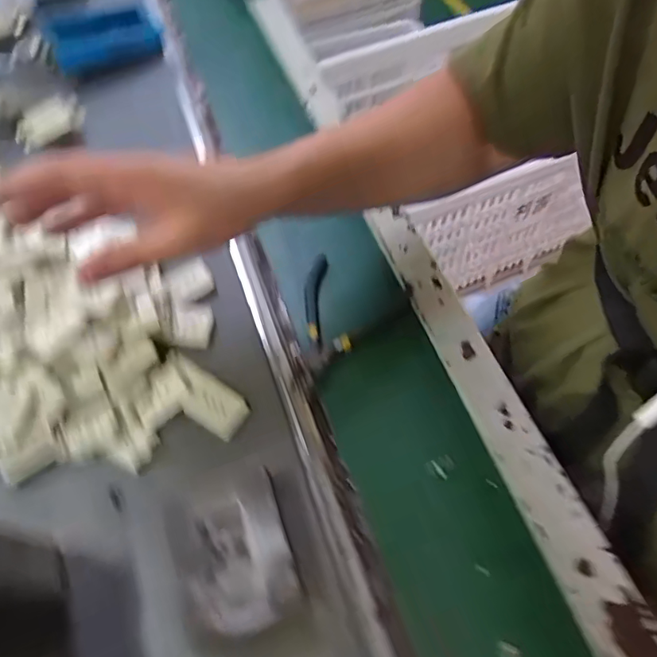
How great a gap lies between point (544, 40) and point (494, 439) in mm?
269

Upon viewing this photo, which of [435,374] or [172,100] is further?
[172,100]

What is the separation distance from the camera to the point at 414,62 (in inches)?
36.13

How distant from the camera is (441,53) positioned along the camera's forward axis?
36.16 inches

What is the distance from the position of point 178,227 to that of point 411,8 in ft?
4.873

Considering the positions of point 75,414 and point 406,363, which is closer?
point 75,414

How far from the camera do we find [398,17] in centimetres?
145.8

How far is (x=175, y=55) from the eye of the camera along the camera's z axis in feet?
2.001

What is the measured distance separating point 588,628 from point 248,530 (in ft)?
0.696

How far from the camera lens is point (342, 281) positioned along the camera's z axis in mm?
450

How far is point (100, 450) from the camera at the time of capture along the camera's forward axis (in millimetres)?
350

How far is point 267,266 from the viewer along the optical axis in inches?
18.55

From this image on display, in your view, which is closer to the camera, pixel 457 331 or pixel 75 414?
pixel 75 414

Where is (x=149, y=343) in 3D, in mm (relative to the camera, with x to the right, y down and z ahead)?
(-129, 11, 378)

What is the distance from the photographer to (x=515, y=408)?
1.268 ft

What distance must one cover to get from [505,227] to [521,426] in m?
0.515

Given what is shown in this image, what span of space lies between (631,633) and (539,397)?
0.165m

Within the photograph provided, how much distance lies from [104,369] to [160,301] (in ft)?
0.206

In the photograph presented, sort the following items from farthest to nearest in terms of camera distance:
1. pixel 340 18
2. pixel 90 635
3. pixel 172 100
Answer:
pixel 340 18 > pixel 172 100 > pixel 90 635

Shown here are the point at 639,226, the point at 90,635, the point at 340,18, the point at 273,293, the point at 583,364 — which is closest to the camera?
the point at 639,226

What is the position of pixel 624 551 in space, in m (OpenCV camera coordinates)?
(0.210, 0.158, 0.365)

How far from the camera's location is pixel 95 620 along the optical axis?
1.080 ft

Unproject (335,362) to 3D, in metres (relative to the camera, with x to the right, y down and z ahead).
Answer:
(0.006, 0.027, 0.420)
